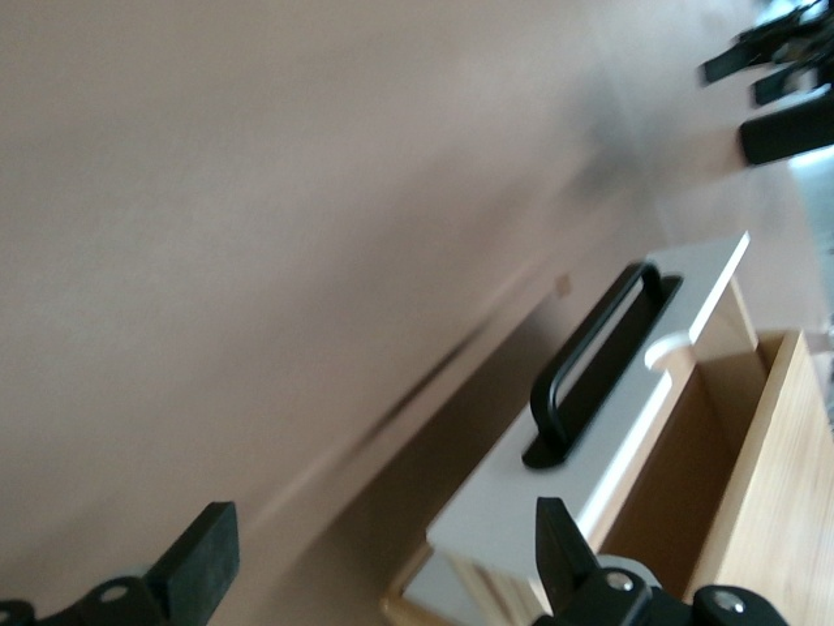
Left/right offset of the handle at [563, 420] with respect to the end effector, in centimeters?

9 cm right

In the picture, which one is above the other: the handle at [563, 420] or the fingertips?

the handle at [563, 420]

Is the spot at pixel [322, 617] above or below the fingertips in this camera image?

below

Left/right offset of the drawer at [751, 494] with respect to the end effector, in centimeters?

22 cm right

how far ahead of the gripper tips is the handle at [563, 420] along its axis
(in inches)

5 in

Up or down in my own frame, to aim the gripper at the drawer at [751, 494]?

down

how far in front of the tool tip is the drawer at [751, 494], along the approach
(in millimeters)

143 mm

